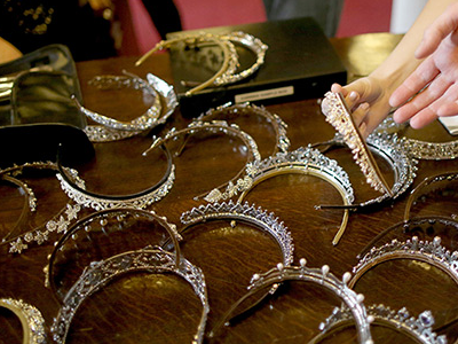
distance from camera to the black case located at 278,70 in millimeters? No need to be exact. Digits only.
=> 860
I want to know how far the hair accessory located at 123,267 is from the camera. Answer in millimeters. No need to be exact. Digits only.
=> 638
